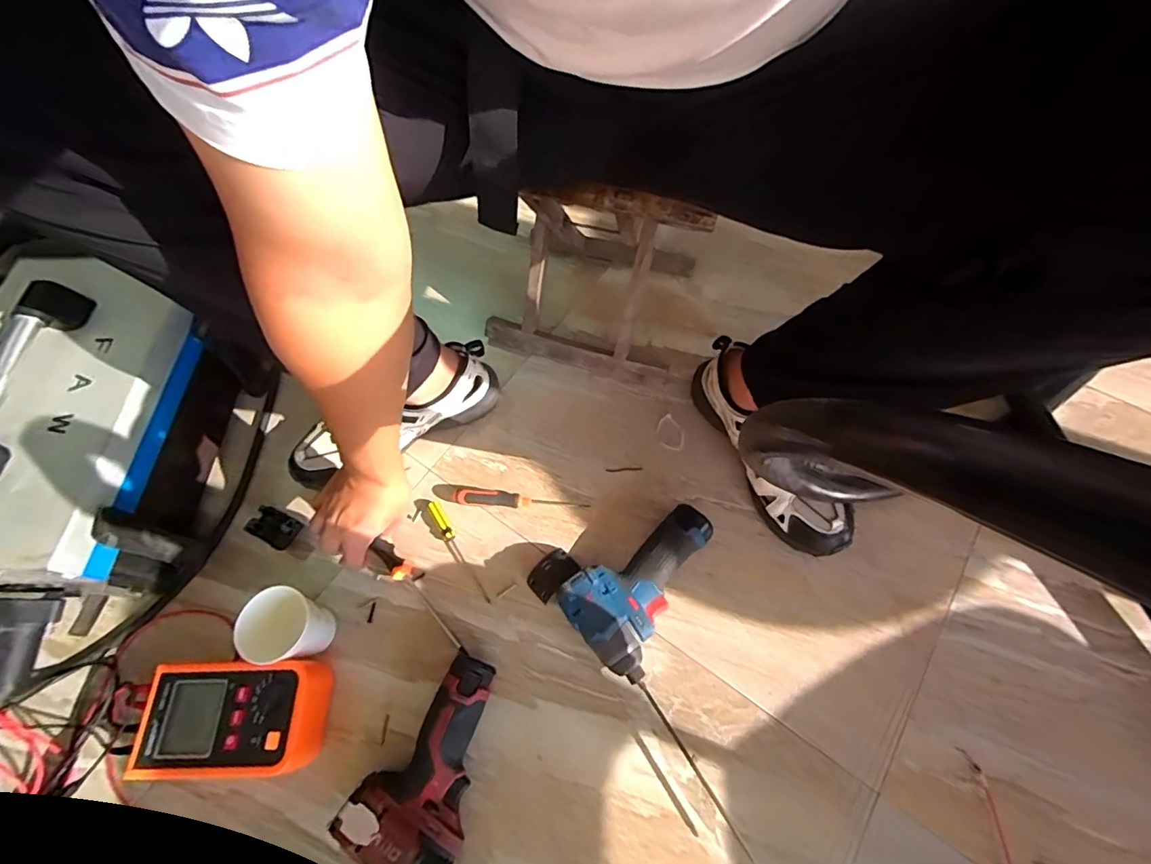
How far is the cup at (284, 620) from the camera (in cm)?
54.0
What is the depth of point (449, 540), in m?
0.607
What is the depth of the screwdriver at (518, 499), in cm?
63.0
